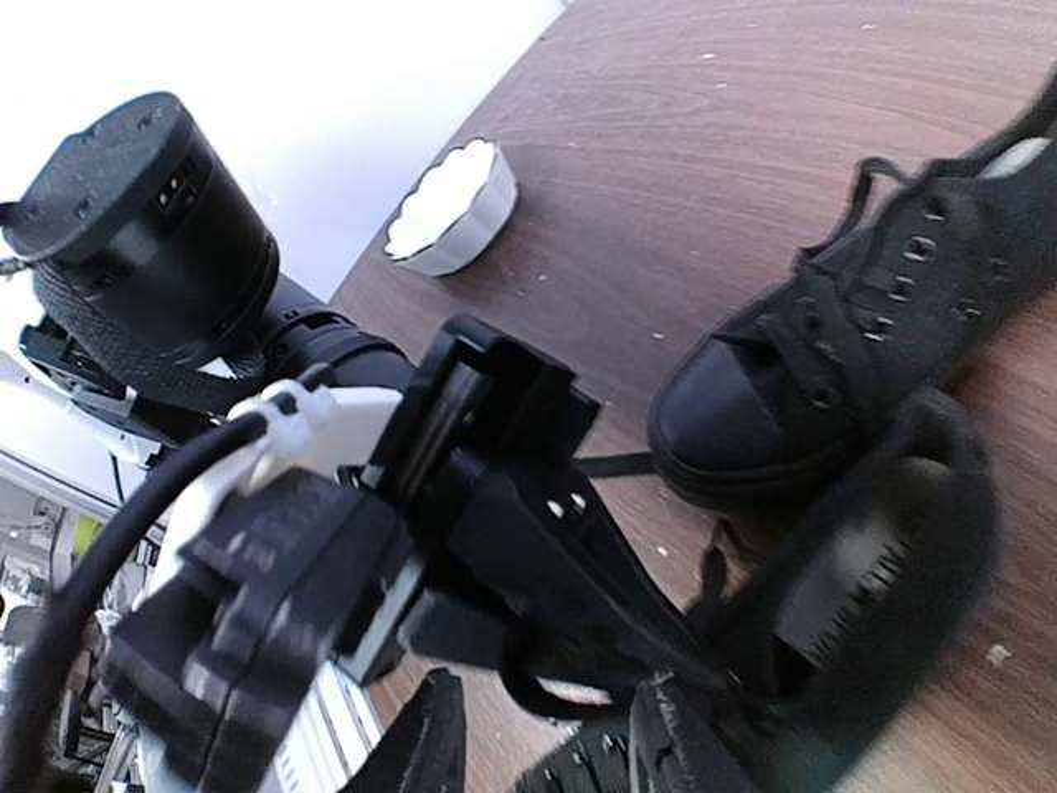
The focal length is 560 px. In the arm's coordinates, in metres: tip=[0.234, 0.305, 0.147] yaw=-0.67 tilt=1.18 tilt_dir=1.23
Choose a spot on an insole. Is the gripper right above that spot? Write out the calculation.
Insole: at (849, 577)
Where the gripper would land: (768, 706)
Offset right in the picture ≈ 0.043 m
Offset up in the picture ≈ 0.036 m
Picture right, in the arm's axes = (cos(yaw), sin(yaw)) = (cos(-0.67), sin(-0.67)) = (0.784, -0.621)
Picture up, in the arm's axes = (-sin(yaw), cos(yaw)) = (0.621, 0.784)
Move = offset right × picture right + offset up × picture up = 0.043 × (0.784, -0.621) + 0.036 × (0.621, 0.784) = (0.056, 0.002) m
Goal = tip + move = (0.234, 0.305) + (0.056, 0.002) = (0.290, 0.307) m
Length of the move = √(0.056² + 0.002²) = 0.056 m
Lined up (within 0.02 m)? 0.056 ≥ 0.02, so no
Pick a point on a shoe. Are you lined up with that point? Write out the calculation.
Shoe: at (768, 412)
Where the gripper would land: (768, 706)
Offset right in the picture ≈ 0.034 m
Offset up in the picture ≈ 0.094 m
Picture right, in the arm's axes = (cos(yaw), sin(yaw)) = (cos(-0.67), sin(-0.67)) = (0.784, -0.621)
Picture up, in the arm's axes = (-sin(yaw), cos(yaw)) = (0.621, 0.784)
Move = offset right × picture right + offset up × picture up = 0.034 × (0.784, -0.621) + 0.094 × (0.621, 0.784) = (0.085, 0.053) m
Goal = tip + move = (0.234, 0.305) + (0.085, 0.053) = (0.319, 0.358) m
Length of the move = √(0.085² + 0.053²) = 0.100 m
Lined up (within 0.02 m)? 0.100 ≥ 0.02, so no
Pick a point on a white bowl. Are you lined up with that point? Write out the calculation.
White bowl: at (459, 205)
Where the gripper would land: (768, 706)
Offset right in the picture ≈ -0.150 m
Offset up in the picture ≈ 0.393 m
Picture right, in the arm's axes = (cos(yaw), sin(yaw)) = (cos(-0.67), sin(-0.67)) = (0.784, -0.621)
Picture up, in the arm's axes = (-sin(yaw), cos(yaw)) = (0.621, 0.784)
Move = offset right × picture right + offset up × picture up = -0.150 × (0.784, -0.621) + 0.393 × (0.621, 0.784) = (0.126, 0.401) m
Goal = tip + move = (0.234, 0.305) + (0.126, 0.401) = (0.360, 0.706) m
Length of the move = √(0.126² + 0.401²) = 0.420 m
Lined up (within 0.02 m)? 0.420 ≥ 0.02, so no
